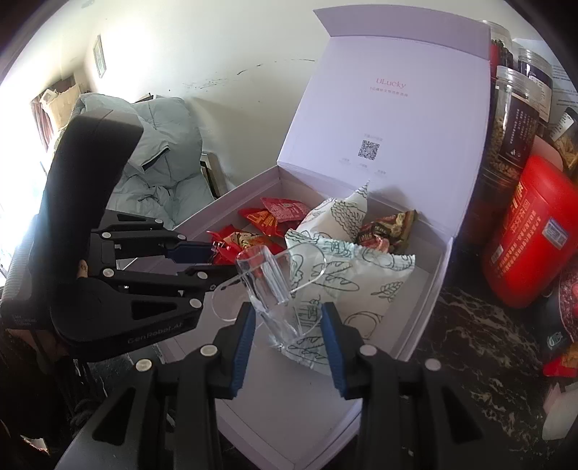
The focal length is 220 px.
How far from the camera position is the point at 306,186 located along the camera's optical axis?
25.9cm

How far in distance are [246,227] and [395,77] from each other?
0.256m

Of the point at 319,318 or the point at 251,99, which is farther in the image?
the point at 251,99

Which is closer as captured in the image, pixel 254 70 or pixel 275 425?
pixel 275 425

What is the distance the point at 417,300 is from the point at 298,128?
0.237 meters

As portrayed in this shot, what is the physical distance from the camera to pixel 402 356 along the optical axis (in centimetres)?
11.2

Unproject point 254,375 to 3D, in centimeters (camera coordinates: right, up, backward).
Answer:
(-2.6, -10.1, -15.7)

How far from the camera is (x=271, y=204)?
0.230 metres

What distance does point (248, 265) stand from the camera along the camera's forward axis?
131 mm

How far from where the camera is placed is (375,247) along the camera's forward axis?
0.537 feet

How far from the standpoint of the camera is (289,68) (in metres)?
0.361

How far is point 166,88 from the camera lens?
2.055ft

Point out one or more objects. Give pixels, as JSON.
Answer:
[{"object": "clear plastic cup", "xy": [269, 278]}]

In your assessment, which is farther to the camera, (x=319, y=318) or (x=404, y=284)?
(x=404, y=284)

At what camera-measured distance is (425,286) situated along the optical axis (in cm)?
18.6

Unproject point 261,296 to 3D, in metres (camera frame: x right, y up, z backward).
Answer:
(-0.014, -0.026, -0.122)

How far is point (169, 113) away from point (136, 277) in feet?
2.466

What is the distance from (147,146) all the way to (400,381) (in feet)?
2.381
